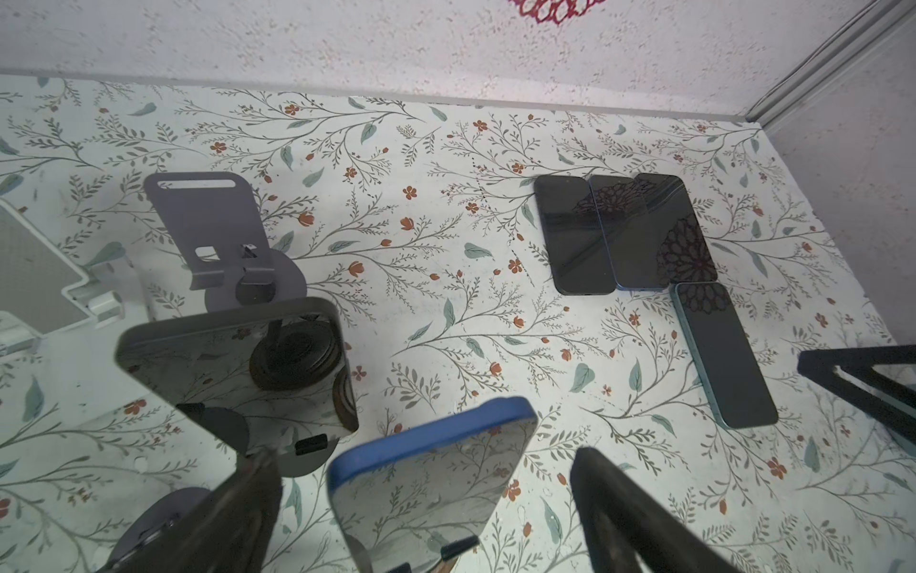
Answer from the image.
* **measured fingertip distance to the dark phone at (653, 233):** 401 mm
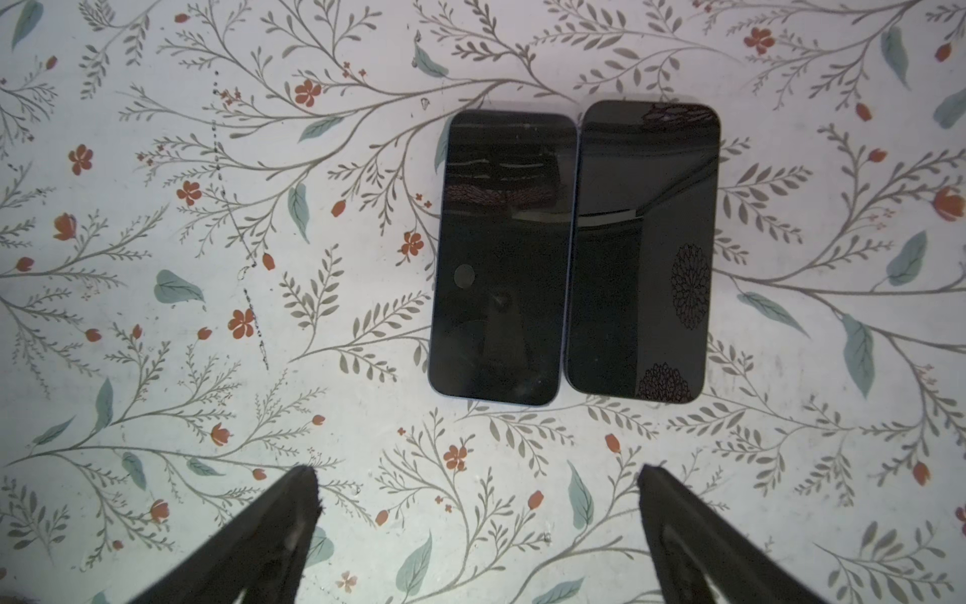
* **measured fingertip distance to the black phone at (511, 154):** 155 mm
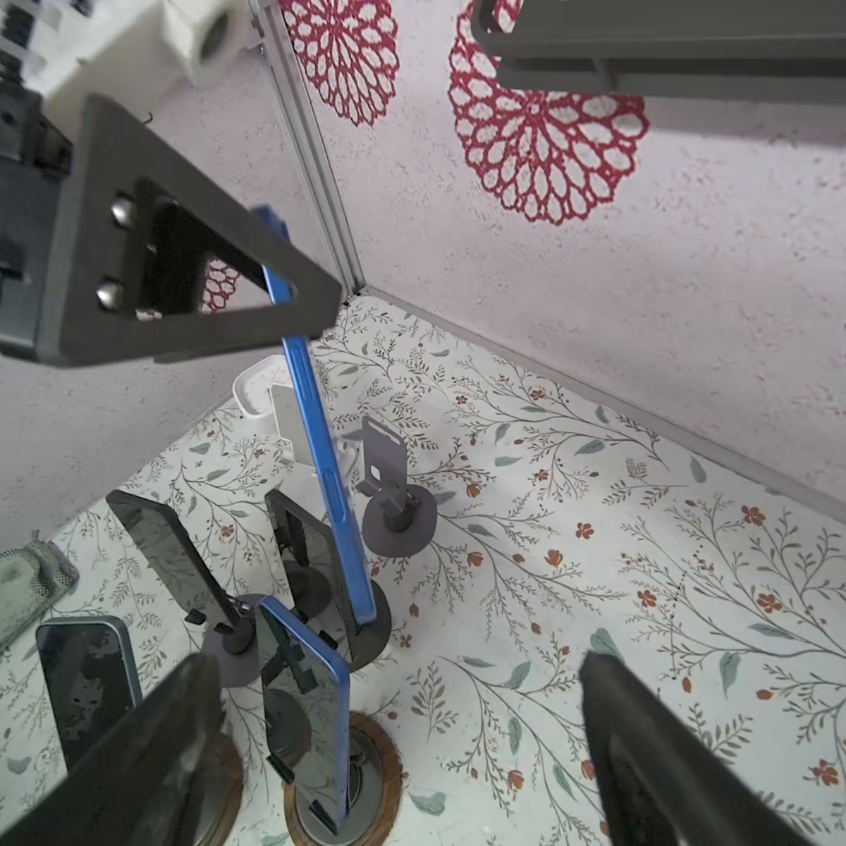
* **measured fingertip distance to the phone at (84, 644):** 318 mm
